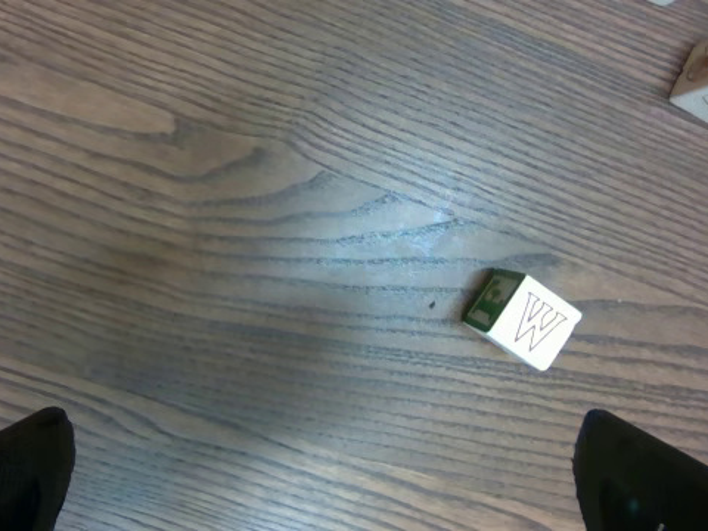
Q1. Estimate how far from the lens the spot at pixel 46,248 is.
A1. 195 millimeters.

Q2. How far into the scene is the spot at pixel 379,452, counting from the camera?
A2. 226 millimeters.

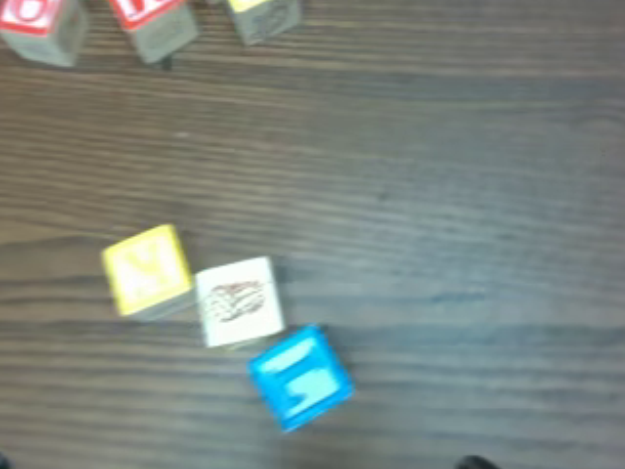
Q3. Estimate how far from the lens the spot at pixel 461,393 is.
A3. 261 millimeters.

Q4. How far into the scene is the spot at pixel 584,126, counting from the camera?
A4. 284 millimeters.

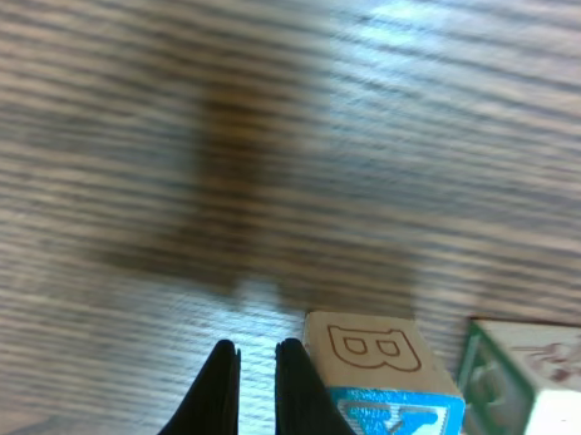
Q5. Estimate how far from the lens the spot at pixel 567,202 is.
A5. 106 millimeters.

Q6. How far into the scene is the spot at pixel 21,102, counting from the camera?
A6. 92 millimeters.

